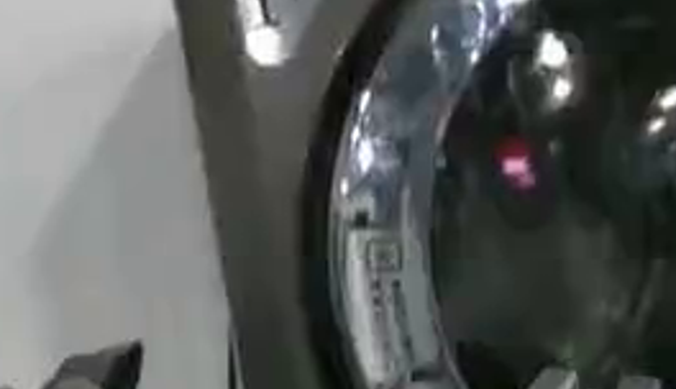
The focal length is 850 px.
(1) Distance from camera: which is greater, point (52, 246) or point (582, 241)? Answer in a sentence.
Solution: Point (52, 246) is further away.
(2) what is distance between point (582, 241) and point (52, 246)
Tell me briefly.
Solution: Roughly 0.88 m.
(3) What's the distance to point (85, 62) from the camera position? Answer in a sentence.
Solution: It's 1.33 m away.
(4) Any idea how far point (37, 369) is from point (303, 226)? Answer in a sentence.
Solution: It's about 0.84 m.
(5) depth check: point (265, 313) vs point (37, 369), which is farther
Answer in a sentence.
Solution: Point (37, 369) is more distant.
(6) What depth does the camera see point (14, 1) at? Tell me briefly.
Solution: Depth: 1.32 m.
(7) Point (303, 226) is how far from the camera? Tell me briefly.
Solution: Estimated at 0.62 m.
